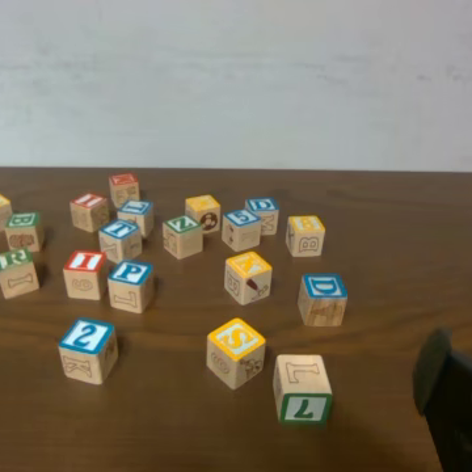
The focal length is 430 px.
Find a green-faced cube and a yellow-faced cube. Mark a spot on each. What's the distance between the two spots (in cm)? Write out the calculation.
Green-faced cube: pixel (300, 379), depth ≈ 25.9 cm
Yellow-faced cube: pixel (234, 341), depth ≈ 28.2 cm
Gap in the image plane ≈ 4.3 cm
Depth gap = 28.2 - 25.9 = 2.3 cm
Total distance = sqrt(gap in the image plane^2 + depth gap^2) = sqrt(4.3^2 + 2.3^2) = 4.9 cm
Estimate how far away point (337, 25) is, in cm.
51.3
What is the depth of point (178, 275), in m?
0.396
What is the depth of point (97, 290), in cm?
35.7
